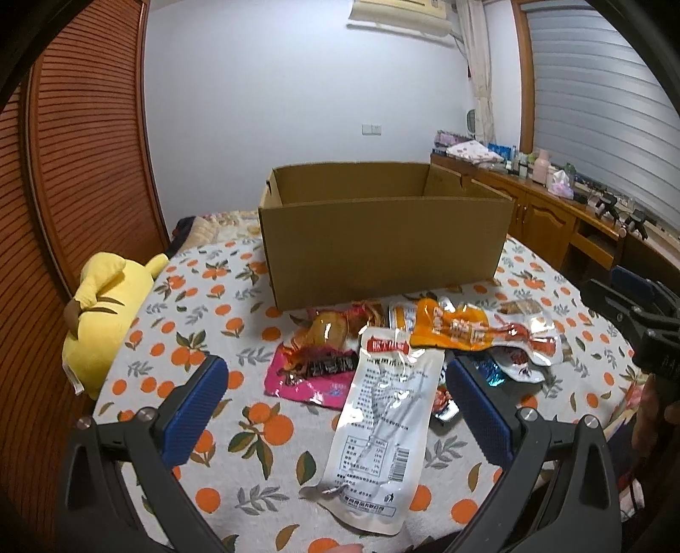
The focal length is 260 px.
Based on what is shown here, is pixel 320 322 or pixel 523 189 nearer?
pixel 320 322

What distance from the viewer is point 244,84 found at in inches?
57.79

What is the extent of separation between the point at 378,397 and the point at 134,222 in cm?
112.1

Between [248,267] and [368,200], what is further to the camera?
[248,267]

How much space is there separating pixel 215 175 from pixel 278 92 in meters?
0.837

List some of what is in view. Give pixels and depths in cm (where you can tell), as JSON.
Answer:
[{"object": "yellow plush toy", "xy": [101, 314]}, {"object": "pink packet", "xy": [308, 382], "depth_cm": 20.9}, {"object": "cardboard box", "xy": [382, 251], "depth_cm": 26.9}, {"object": "long white pouch", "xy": [382, 425], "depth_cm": 15.5}, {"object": "orange-print bedspread", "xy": [238, 425], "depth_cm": 17.3}]

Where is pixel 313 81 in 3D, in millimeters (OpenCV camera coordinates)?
(-188, -1559, 1584)

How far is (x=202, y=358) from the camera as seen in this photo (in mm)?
230

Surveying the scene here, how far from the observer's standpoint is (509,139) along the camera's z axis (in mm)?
1531

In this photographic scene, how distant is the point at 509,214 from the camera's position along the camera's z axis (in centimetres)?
27.3

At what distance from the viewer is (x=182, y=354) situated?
0.232 metres

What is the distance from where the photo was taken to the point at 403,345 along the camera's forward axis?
0.219 m

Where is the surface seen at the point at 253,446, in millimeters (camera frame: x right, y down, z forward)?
(-63, 122, 160)

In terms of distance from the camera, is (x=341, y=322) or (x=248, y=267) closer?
(x=341, y=322)

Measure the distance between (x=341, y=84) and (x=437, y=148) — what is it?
1001 millimetres

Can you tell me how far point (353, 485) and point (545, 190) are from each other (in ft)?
5.720

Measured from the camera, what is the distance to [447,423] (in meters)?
0.172

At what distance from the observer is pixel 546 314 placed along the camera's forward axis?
8.80 inches
